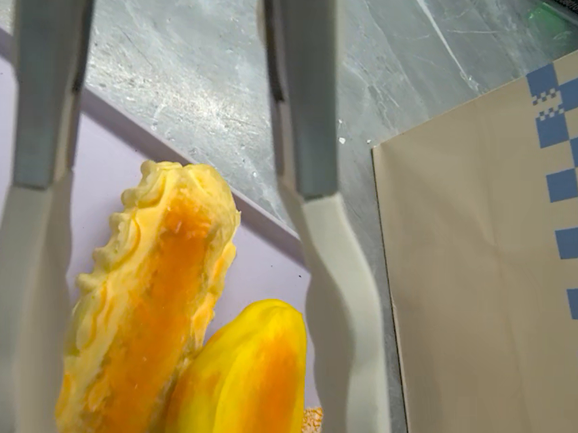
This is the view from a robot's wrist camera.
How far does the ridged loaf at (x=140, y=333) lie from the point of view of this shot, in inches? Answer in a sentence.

Seen from the camera, the ridged loaf at (x=140, y=333) lies at a depth of 7.1 inches.

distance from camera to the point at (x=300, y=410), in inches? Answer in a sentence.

The estimated depth of the point at (x=300, y=410) from the camera is 8.3 inches.

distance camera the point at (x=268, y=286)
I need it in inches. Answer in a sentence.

As far as I can tell, the point at (x=268, y=286) is 10.4 inches from the camera.

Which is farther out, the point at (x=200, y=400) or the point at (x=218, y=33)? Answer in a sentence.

Comparing how far the point at (x=200, y=400) and the point at (x=218, y=33) are from the camera, the farther is the point at (x=218, y=33).

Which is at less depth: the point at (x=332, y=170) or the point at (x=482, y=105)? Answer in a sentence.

Comparing the point at (x=332, y=170) with the point at (x=482, y=105), the nearer to the camera is the point at (x=332, y=170).

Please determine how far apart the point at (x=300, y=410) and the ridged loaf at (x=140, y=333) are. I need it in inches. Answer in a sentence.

Going straight from the point at (x=300, y=410) to the ridged loaf at (x=140, y=333) covers 3.2 inches.

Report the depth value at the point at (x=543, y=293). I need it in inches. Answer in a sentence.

The photo places the point at (x=543, y=293) at a depth of 9.2 inches.

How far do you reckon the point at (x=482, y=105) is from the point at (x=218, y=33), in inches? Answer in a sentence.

Between the point at (x=482, y=105) and the point at (x=218, y=33), the distance is 5.9 inches.

